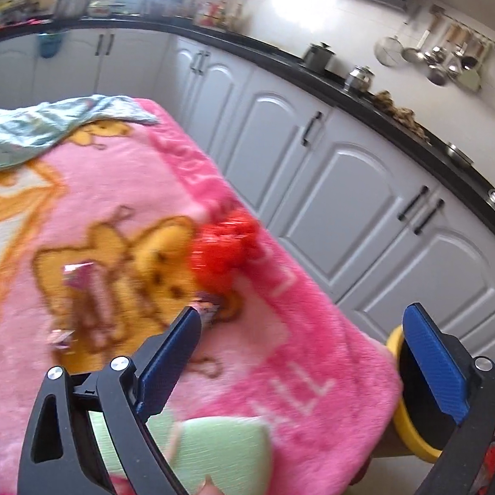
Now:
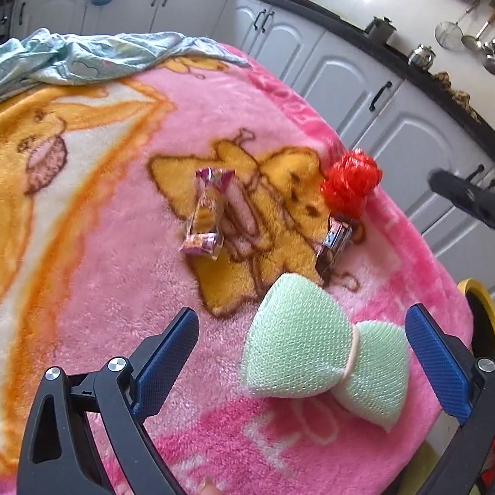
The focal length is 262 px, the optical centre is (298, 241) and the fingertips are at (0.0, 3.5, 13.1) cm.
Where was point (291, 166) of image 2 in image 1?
[159, 244]
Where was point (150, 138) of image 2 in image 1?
[39, 230]
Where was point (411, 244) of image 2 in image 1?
[308, 308]
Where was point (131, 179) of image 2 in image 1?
[21, 276]
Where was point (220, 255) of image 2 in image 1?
[77, 348]
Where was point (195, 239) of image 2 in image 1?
[58, 334]
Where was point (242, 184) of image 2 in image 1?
[107, 272]
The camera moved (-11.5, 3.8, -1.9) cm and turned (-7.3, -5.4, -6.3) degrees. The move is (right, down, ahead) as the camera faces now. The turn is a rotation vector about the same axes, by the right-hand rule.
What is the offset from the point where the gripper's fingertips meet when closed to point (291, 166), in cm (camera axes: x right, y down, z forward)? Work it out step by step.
Same point in image 1: (159, 244)
Lens distortion: too large to triangulate
Estimated depth ≈ 28.2 cm
Right of the camera = (x - centre x) × depth / focal length = (291 - 298) × 28.2 / 262 = -0.8 cm
Down from the camera = (y - centre y) × depth / focal length = (166 - 241) × 28.2 / 262 = -8.1 cm
From the fingertips = (right, down, depth) - fingertips = (-0.8, -8.1, 28.2) - (0.0, 3.5, 13.1) = (-0.8, -11.6, 15.1) cm
Would the fingertips close on that exact spot? no
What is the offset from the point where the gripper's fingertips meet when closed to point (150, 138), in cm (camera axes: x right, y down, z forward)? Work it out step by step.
Same point in image 1: (39, 230)
Lens distortion: too large to triangulate
Estimated depth ≈ 21.8 cm
Right of the camera ≈ -15.0 cm
Down from the camera ≈ -10.3 cm
From the fingertips = (right, down, depth) - fingertips = (-15.0, -10.3, 21.8) - (0.0, 3.5, 13.1) = (-15.0, -13.8, 8.7) cm
Would the fingertips close on that exact spot? no
